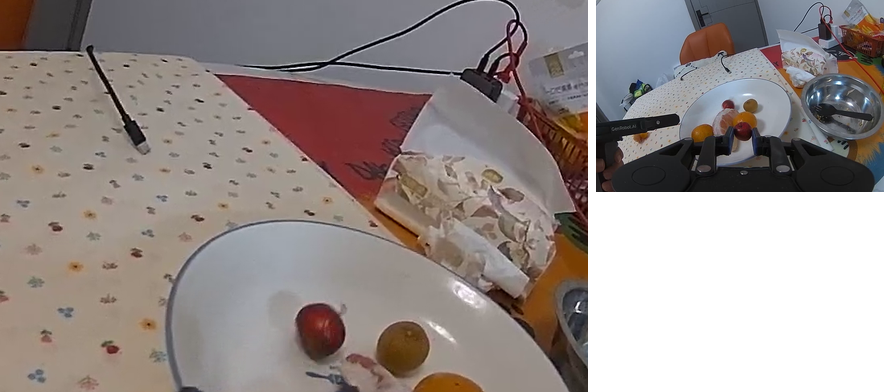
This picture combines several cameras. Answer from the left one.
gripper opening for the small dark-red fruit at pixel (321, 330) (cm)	2.4
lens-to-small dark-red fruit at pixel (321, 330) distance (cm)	27.7
